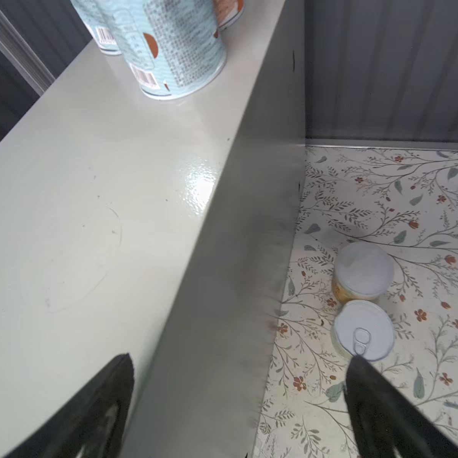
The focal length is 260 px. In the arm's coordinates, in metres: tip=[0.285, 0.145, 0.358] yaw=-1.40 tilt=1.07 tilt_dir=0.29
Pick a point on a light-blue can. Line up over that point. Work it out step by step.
Light-blue can: at (164, 32)
Going straight down, the gripper lands at: (289, 397)
Offset right in the picture ~ -0.036 m
Offset up in the picture ~ 0.171 m
Picture right, in the arm's axes = (cos(yaw), sin(yaw)) = (cos(-1.40), sin(-1.40)) = (0.170, -0.985)
Picture up, in the arm's axes = (-sin(yaw), cos(yaw)) = (0.985, 0.170)
Move = offset right * picture right + offset up * picture up = -0.036 * (0.170, -0.985) + 0.171 * (0.985, 0.170) = (0.162, 0.065) m
Goal = tip + move = (0.285, 0.145) + (0.162, 0.065) = (0.447, 0.210) m
Distance to move = sqrt(0.162**2 + 0.065**2) = 0.175 m
Lined up to begin with (within 0.02 m)? 0.175 >= 0.02, so no
